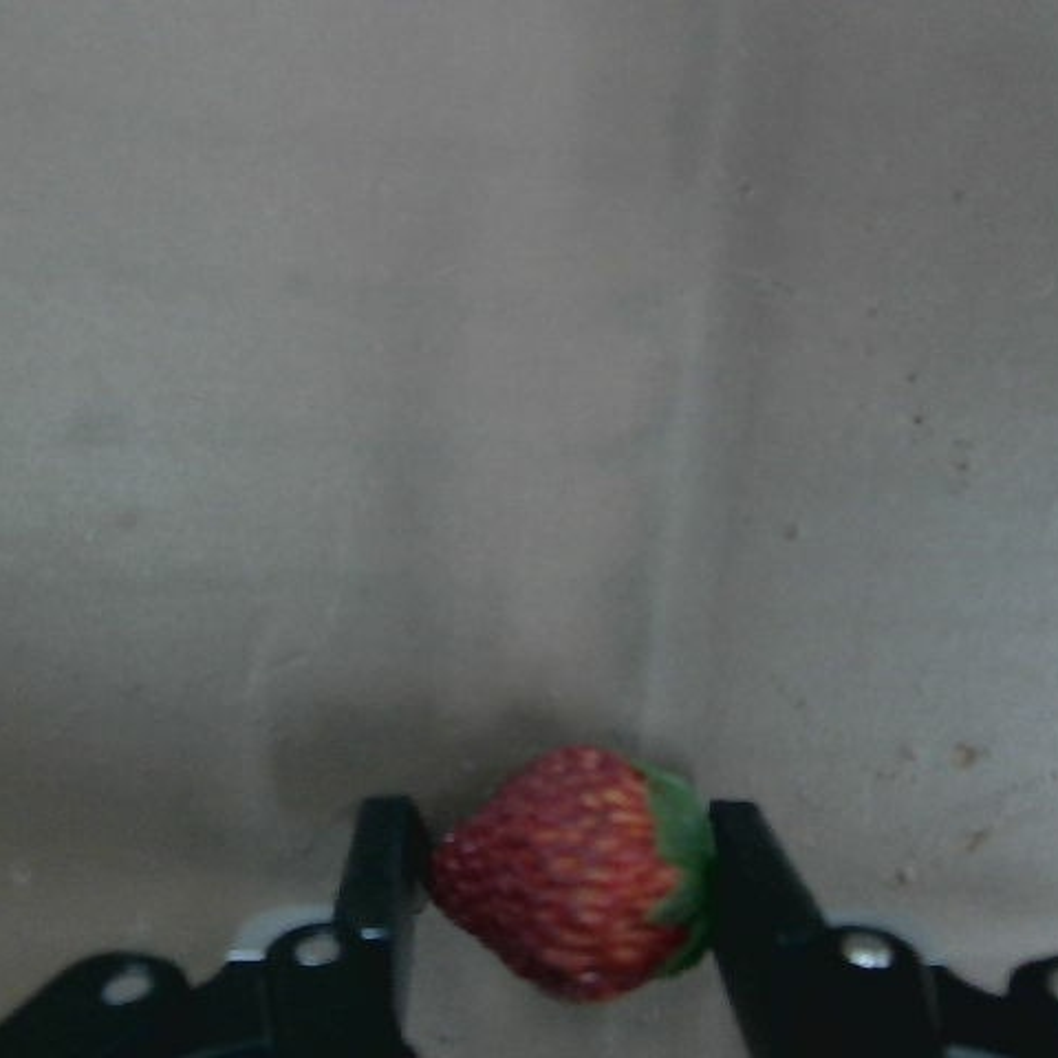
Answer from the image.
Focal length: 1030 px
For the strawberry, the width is 3cm.
